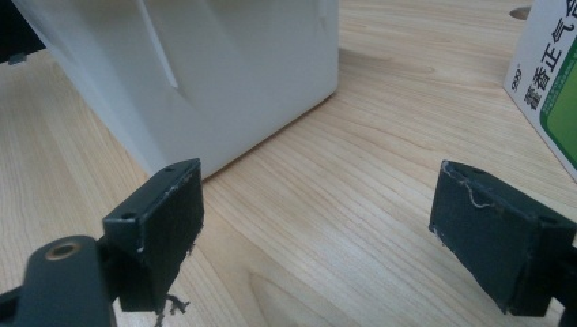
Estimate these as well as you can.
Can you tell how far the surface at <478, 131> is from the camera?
approx. 188 millimetres
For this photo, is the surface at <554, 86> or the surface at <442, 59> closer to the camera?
the surface at <554, 86>
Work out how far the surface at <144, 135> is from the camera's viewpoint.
approx. 145 millimetres
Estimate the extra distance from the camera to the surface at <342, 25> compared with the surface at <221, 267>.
approx. 219 millimetres
